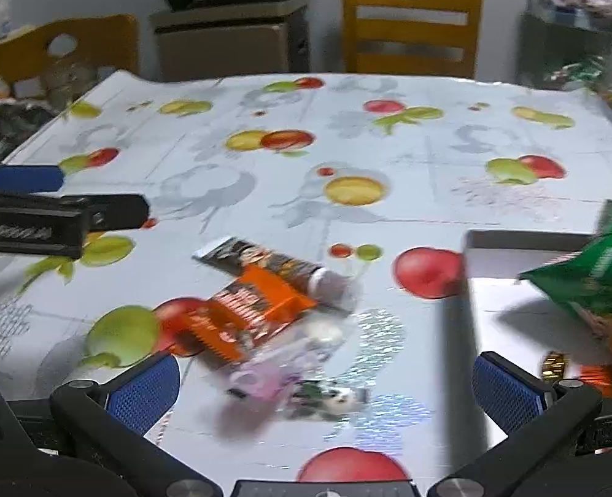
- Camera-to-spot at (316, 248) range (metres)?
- It's roughly 0.344 metres from the lens.
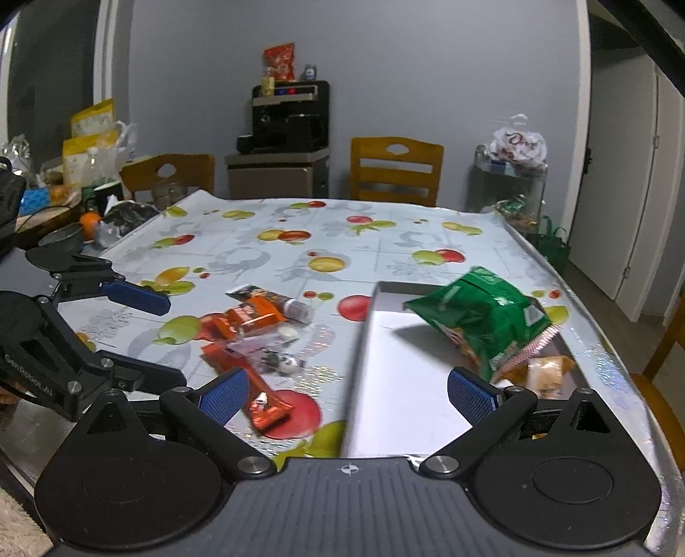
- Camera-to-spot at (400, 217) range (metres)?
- It's roughly 0.700 metres from the lens.
